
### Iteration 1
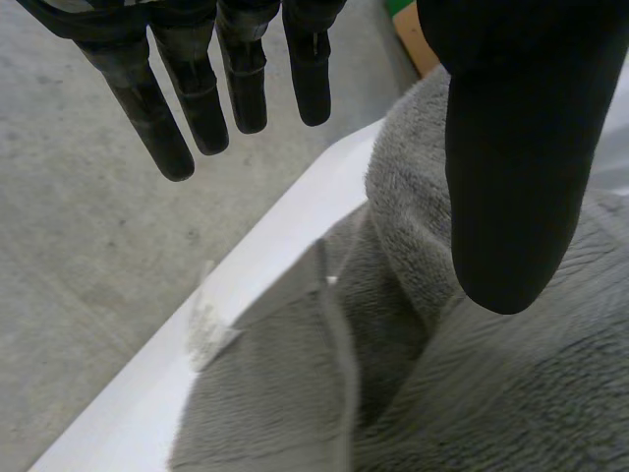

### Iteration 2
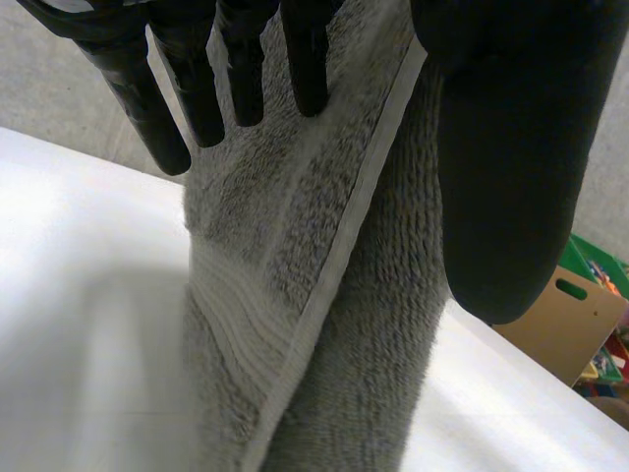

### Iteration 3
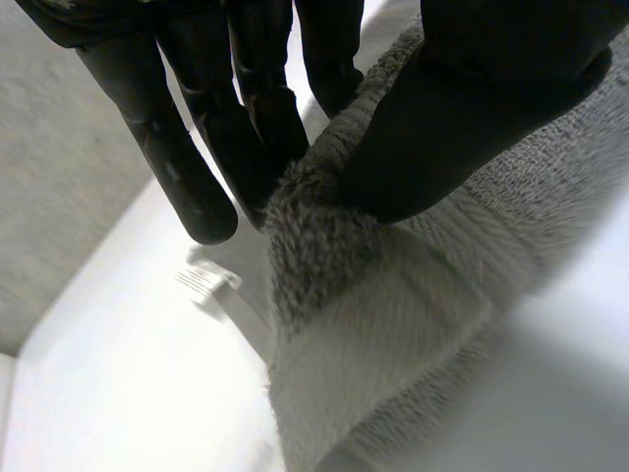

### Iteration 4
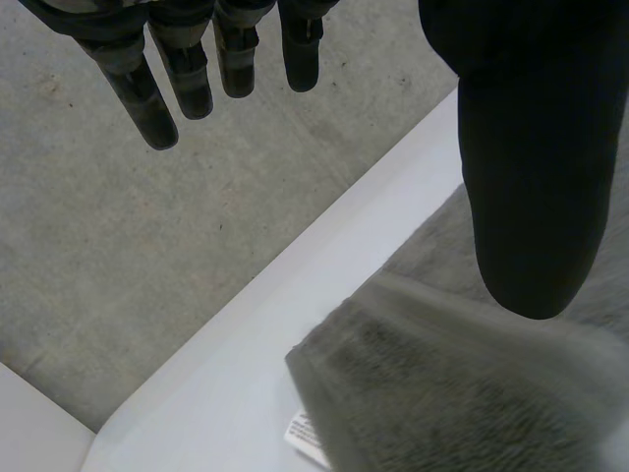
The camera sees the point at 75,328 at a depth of 57.9 cm.
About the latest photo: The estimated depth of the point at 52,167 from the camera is 55.3 cm.
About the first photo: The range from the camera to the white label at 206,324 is 53.7 cm.
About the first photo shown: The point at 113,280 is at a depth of 60.7 cm.
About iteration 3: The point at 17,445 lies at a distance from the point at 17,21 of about 53.9 cm.
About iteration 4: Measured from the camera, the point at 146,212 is 59.5 cm away.
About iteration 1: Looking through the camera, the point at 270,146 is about 85.5 cm away.
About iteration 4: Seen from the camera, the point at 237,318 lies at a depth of 53.5 cm.
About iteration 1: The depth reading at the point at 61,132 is 59.2 cm.
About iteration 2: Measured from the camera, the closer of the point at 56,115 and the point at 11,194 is the point at 11,194.
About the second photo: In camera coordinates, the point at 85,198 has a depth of 45.7 cm.
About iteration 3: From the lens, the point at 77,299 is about 56.3 cm away.
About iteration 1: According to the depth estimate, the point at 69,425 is 53.8 cm from the camera.
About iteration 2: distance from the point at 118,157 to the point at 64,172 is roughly 14.2 cm
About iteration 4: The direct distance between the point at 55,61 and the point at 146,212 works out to 24.4 cm.
